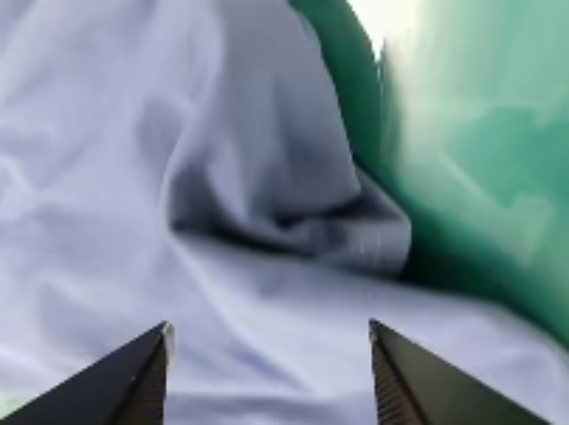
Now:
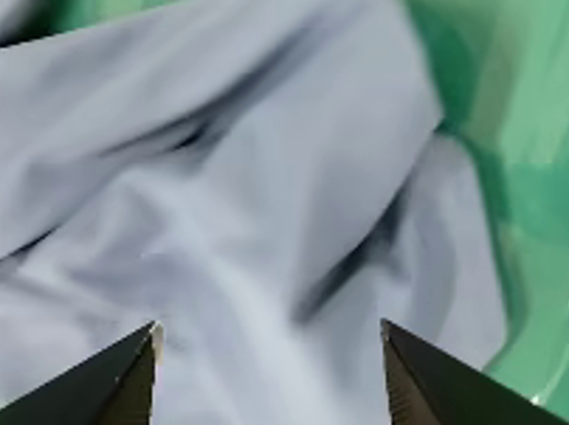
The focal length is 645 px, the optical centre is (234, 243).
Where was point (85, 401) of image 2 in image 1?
on the gripper
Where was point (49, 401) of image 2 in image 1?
on the gripper
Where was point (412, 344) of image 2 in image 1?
on the gripper
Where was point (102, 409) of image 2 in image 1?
on the gripper
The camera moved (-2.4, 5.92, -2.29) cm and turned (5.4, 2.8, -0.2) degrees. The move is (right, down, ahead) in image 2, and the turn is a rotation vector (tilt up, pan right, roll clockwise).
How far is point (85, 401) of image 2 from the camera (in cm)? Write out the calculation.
Same point in image 1: it moves with the camera, so can't triangulate
Estimated depth ≈ 12.1 cm
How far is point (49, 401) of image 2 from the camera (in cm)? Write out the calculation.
Same point in image 1: it moves with the camera, so can't triangulate
Estimated depth ≈ 12.1 cm
